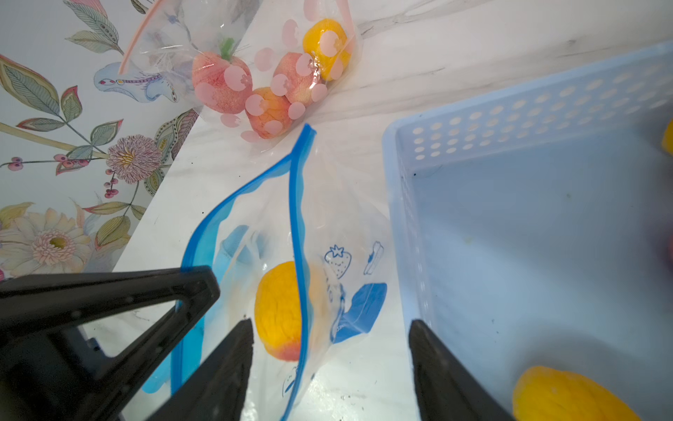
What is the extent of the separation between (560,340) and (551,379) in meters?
0.042

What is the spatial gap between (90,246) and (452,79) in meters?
0.668

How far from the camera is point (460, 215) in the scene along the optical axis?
0.230 metres

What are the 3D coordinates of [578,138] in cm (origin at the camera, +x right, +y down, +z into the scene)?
(21.8, -5.1, 20.4)

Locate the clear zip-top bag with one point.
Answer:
[327,225]

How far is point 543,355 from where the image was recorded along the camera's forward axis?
0.182m

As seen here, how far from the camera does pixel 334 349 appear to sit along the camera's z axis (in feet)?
0.807

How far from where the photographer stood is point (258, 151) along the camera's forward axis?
367 millimetres

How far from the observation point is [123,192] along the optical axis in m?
0.464

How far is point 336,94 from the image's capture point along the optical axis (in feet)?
1.102

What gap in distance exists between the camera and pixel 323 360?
24.7cm

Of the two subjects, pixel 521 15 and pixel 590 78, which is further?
pixel 521 15

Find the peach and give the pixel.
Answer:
[279,309]

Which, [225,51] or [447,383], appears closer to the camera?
[447,383]

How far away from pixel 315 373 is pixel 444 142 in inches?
9.79

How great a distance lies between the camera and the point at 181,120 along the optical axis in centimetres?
50.1

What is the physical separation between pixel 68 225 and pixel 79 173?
3.65 inches

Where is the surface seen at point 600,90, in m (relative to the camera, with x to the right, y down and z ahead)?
(0.188, -0.071, 0.162)

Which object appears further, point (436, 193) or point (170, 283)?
point (436, 193)
